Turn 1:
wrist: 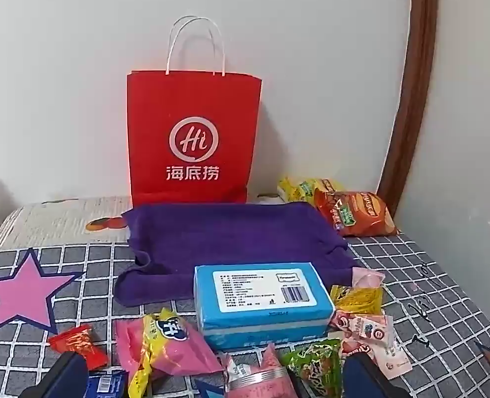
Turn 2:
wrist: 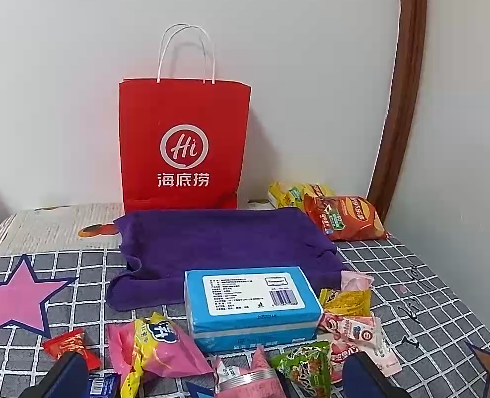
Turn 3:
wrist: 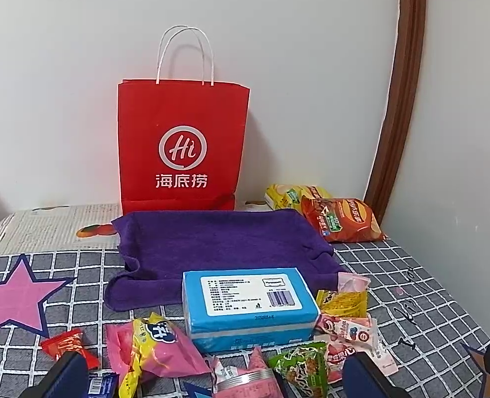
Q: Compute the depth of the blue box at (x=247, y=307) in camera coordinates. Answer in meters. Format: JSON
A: {"result_m": 0.326}
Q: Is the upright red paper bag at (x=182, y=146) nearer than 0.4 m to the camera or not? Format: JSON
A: {"result": false}
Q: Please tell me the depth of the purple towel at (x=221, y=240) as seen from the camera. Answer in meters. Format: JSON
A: {"result_m": 0.549}
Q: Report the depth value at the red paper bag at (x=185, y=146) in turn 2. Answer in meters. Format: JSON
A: {"result_m": 0.531}
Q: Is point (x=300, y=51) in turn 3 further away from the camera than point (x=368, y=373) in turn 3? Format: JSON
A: {"result": true}
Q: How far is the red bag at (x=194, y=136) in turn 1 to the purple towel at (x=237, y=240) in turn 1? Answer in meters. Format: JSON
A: {"result_m": 0.196}
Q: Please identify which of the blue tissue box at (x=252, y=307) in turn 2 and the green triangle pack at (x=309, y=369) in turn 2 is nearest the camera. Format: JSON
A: {"result": "green triangle pack"}
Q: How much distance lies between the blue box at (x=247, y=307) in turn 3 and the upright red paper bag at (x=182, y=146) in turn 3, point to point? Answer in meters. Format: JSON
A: {"result_m": 0.319}
